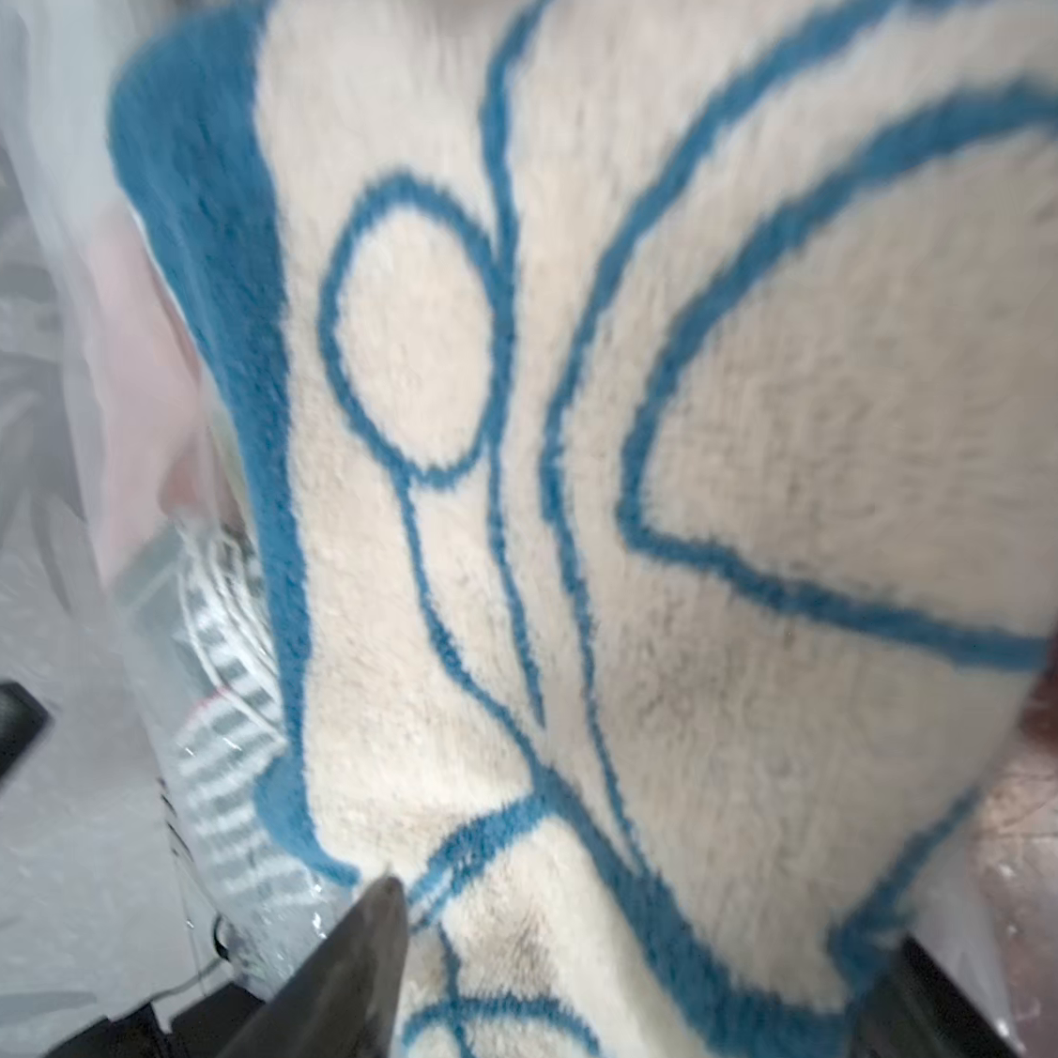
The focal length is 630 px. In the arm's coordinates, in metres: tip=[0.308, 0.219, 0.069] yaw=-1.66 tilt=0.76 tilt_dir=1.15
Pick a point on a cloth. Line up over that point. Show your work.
Cloth: pixel (686, 294)
Where the gripper would land: (806, 736)
Gap right in the image ≈ 0.007 m, ignoring height (the point only appears left of the landing spot because of the viewpoint)
Gap up in the image ≈ 0.081 m
Image right, in the arm's axes = (cos(yaw), sin(yaw)) = (cos(-1.66), sin(-1.66)) = (-0.089, -0.996)
Image up, in the arm's axes = (-sin(yaw), cos(yaw)) = (0.996, -0.089)
Move = gap right * image right + gap up * image up = 0.007 * (-0.089, -0.996) + 0.081 * (0.996, -0.089) = (0.080, -0.014) m
Goal = tip + move = (0.308, 0.219) + (0.080, -0.014) = (0.388, 0.205) m
Distance to move = sqrt(0.080^2 + (-0.014)^2) = 0.081 m
Lined up already (within 0.02 m)? 0.081 >= 0.02, so no
